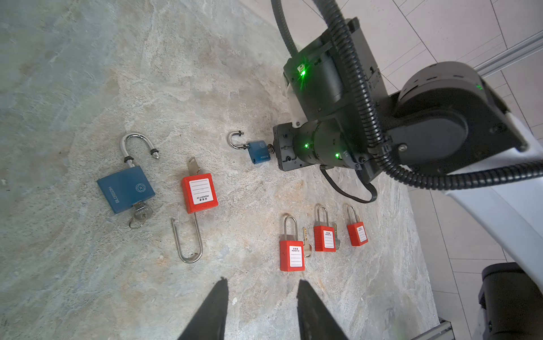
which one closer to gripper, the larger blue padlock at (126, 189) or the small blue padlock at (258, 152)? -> larger blue padlock
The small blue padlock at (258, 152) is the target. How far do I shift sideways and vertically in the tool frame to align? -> left 0.3 cm, down 2.4 cm
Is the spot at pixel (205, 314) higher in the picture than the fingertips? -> no
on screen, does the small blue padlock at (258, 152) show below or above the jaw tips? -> above
